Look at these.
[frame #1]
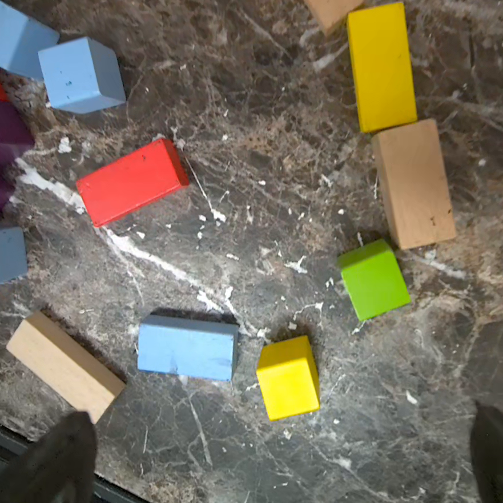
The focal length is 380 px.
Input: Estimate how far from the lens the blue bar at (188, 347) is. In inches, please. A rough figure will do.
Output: Maybe 9 inches.
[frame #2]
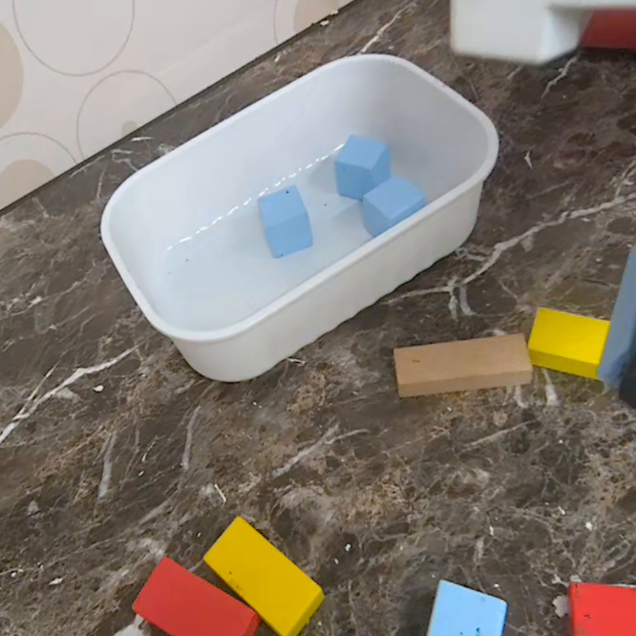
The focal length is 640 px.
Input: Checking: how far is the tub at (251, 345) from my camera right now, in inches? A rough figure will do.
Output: The depth is 15 inches.
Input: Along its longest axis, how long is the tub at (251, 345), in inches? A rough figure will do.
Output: Estimated 10 inches.
